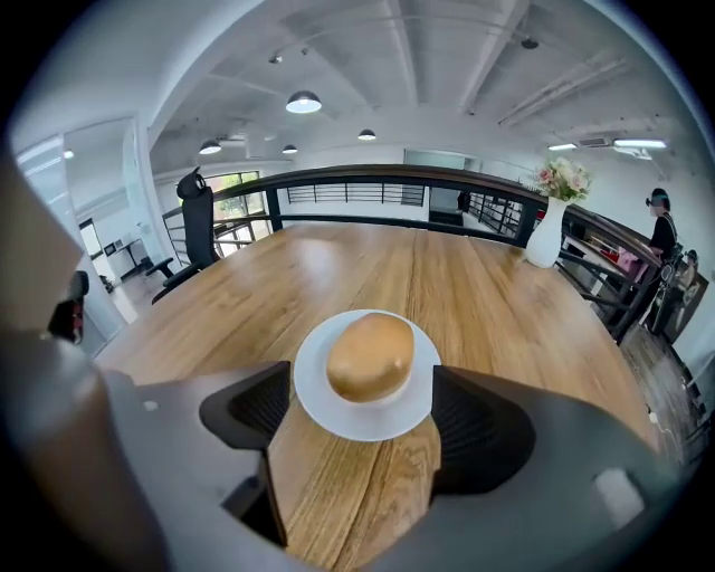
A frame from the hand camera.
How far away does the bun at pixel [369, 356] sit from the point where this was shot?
Approximately 0.124 metres
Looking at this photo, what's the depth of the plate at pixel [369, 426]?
Approximately 0.118 metres
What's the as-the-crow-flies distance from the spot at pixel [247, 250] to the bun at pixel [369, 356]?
Approximately 0.514 metres
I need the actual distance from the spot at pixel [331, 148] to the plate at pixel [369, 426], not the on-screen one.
Approximately 6.730 metres
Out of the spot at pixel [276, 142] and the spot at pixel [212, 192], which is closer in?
The spot at pixel [212, 192]
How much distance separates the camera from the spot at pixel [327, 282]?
Approximately 0.313 metres
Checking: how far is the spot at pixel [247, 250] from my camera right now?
Approximately 0.464 metres
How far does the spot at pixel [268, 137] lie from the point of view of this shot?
Approximately 3.963 metres
